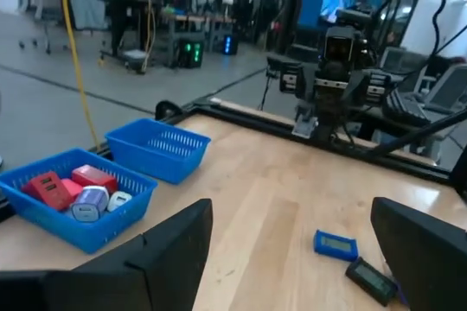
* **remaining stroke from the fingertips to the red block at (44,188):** 19cm
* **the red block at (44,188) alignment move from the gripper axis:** Left by 27cm, then down by 9cm
